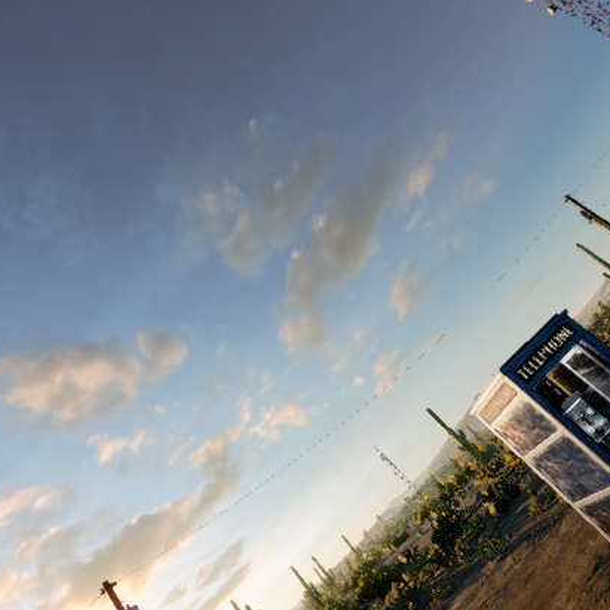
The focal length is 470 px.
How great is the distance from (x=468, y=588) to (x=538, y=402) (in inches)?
445

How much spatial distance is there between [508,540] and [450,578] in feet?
14.5

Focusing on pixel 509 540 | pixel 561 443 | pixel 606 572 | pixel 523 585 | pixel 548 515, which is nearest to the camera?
pixel 561 443

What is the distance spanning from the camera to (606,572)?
609cm

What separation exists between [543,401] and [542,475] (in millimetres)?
1055

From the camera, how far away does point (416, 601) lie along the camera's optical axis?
16.0 metres

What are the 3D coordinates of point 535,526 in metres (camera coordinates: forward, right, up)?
(11.54, 6.07, -5.83)

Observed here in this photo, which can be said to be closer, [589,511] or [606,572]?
[589,511]

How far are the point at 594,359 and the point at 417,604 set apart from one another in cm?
1575

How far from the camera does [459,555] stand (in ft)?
50.0

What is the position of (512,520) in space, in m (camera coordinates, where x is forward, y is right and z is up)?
(14.97, 7.08, -7.32)

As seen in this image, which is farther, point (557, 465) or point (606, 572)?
point (606, 572)

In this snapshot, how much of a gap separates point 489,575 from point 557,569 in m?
4.31

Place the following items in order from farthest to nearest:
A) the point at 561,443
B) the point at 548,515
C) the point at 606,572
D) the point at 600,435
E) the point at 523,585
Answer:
the point at 548,515 > the point at 523,585 > the point at 606,572 > the point at 600,435 > the point at 561,443

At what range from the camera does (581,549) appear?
764cm

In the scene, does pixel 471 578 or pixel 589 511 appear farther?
pixel 471 578

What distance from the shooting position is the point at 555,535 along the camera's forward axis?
960cm

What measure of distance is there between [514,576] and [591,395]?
725 cm

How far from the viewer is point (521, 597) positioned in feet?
27.1

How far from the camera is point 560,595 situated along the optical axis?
684 cm

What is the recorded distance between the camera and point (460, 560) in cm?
1515

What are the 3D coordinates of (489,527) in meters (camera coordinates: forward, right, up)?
(17.65, 7.36, -8.88)

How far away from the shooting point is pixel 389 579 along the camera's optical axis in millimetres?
25100
